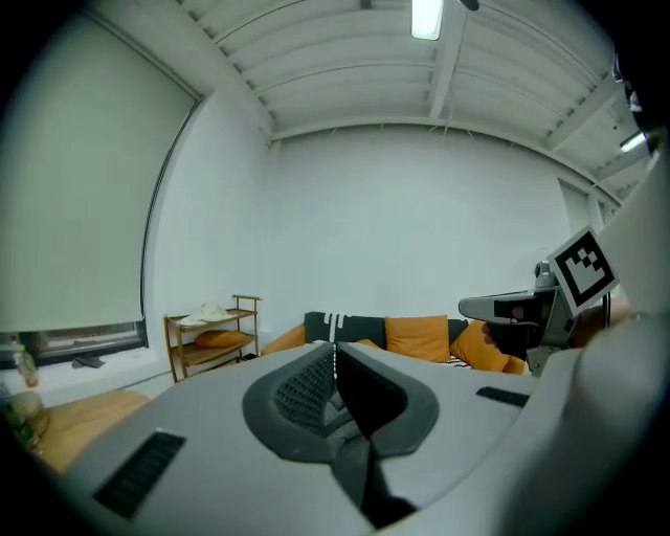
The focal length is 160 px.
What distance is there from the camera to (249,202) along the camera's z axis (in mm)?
1804

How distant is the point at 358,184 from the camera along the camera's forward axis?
1.811 metres

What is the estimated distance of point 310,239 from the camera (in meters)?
1.870

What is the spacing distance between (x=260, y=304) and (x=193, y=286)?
2.959 ft

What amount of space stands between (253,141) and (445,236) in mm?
2730

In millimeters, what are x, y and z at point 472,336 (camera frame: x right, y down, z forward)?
(1236, 624, 1110)

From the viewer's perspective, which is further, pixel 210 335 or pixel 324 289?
pixel 324 289

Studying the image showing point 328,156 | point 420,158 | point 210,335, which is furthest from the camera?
point 328,156

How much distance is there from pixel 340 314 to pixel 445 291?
117.6 centimetres

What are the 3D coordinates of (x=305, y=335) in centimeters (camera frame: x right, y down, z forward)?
(-33.3, 71.8, 159.0)

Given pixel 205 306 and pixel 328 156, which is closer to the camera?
pixel 205 306

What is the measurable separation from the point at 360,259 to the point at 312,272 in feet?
1.887

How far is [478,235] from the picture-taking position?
1.463 meters

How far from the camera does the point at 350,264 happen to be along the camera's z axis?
174.6 centimetres

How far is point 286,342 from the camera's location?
49.79 inches

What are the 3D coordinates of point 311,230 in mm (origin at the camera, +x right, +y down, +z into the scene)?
(-304, -453, 1878)

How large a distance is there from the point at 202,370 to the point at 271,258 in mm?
1470

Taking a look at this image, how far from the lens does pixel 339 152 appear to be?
1.912 m

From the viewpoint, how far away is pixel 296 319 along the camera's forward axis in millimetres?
1810

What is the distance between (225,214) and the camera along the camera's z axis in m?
1.464

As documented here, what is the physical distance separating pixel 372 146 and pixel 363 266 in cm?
166.9

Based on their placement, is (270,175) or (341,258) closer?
(341,258)

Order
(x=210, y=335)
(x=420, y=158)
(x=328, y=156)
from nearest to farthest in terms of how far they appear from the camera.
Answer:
(x=210, y=335), (x=420, y=158), (x=328, y=156)
